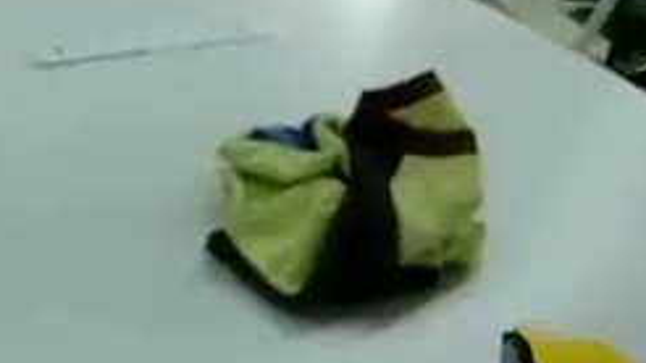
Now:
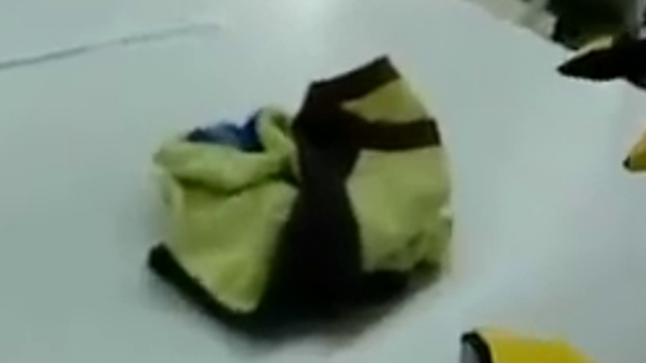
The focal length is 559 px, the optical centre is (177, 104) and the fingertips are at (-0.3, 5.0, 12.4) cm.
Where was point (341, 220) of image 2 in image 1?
[384, 216]
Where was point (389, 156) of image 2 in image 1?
[430, 162]
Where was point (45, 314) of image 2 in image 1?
[109, 289]
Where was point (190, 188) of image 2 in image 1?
[249, 180]
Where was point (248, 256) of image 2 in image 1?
[297, 244]
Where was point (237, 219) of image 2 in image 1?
[290, 210]
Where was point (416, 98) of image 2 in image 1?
[457, 110]
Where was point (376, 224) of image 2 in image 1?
[415, 223]
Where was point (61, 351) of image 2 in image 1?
[122, 322]
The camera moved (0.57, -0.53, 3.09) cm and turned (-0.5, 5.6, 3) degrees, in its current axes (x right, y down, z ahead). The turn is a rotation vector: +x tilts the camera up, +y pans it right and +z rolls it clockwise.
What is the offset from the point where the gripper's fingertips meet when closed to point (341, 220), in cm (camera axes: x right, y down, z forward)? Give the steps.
In image 1: (384, 216)
Lens distortion: too large to triangulate
Estimated depth ≈ 29.2 cm
Right of the camera ≈ 9.0 cm
Down from the camera ≈ 6.3 cm
Offset = (right, down, depth) - fingertips = (9.0, 6.3, 29.2) - (-0.3, 5.0, 12.4) = (9.3, 1.3, 16.8) cm
Would closing now pinch that exact spot? no
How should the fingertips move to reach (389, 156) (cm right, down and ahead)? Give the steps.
In image 1: (430, 162)
Lens distortion: too large to triangulate
Estimated depth ≈ 31.3 cm
Right of the camera ≈ 12.6 cm
Down from the camera ≈ 3.0 cm
Offset = (right, down, depth) - fingertips = (12.6, 3.0, 31.3) - (-0.3, 5.0, 12.4) = (12.9, -2.0, 18.9) cm
Would closing now pinch that exact spot? no
